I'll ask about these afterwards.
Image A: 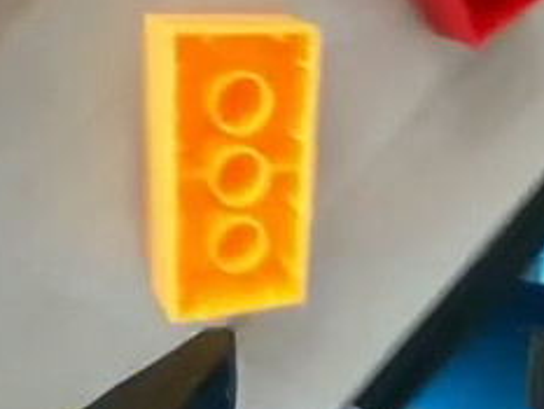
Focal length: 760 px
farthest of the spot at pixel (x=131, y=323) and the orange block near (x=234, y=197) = the spot at pixel (x=131, y=323)
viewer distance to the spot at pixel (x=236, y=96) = 16.3cm
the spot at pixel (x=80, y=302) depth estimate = 19.2cm
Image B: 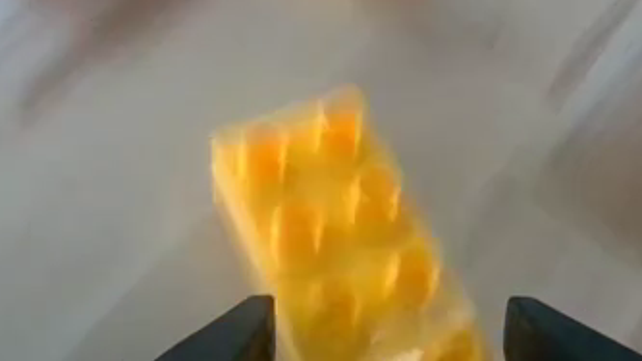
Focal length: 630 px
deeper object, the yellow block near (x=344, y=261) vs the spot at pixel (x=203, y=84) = the spot at pixel (x=203, y=84)
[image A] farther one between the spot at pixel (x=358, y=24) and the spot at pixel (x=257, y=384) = the spot at pixel (x=257, y=384)
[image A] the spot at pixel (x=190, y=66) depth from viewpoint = 15.8cm
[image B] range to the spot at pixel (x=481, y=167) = 15.0cm
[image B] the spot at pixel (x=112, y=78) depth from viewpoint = 14.9cm
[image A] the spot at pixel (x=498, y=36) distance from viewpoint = 20.6cm
